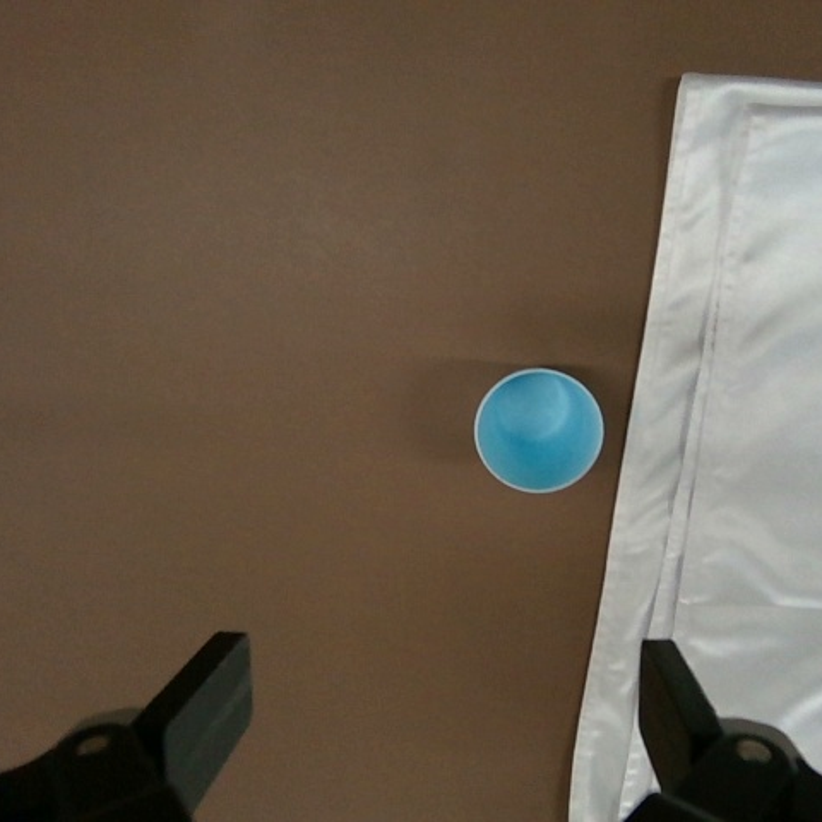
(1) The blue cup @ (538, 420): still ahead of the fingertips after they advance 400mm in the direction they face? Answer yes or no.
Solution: no
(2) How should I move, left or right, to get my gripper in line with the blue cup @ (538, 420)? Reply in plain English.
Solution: In this image, the blue cup @ (538, 420) sits on the gripper's right.
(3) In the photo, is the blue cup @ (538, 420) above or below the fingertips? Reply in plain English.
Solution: The blue cup @ (538, 420) appears above the fingertips in the photo.
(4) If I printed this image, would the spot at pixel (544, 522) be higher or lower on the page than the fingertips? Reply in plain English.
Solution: The spot at pixel (544, 522) is higher in the image.
